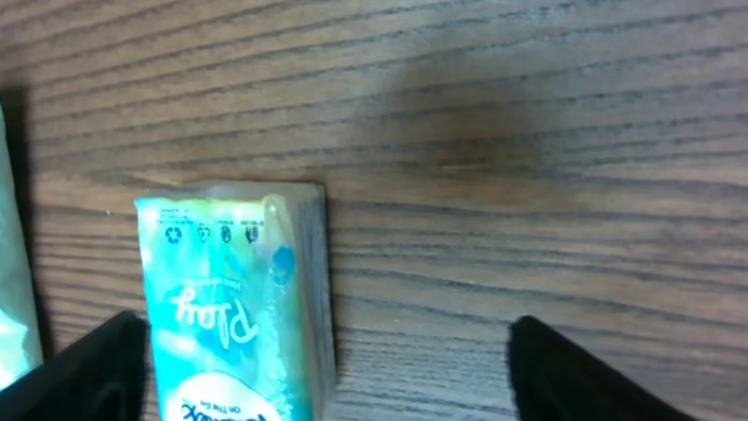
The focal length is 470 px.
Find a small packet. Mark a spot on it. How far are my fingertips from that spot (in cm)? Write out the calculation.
Where the fingertips would meet: pixel (339, 338), depth ≈ 9.5 cm
Small packet: pixel (234, 253), depth ≈ 12.1 cm
Forward = object depth - fingertip depth = 12.1 - 9.5 = 2.6 cm
Right of the fingertips ≈ -2.7 cm
Down from the fingertips ≈ -1.2 cm
Total distance = √(forward² + right² + down²) = √(2.6² + (-2.7)² + (-1.2)²) = 3.9 cm
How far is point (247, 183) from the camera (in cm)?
14.1
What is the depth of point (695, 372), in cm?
12.6
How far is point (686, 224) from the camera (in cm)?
12.1
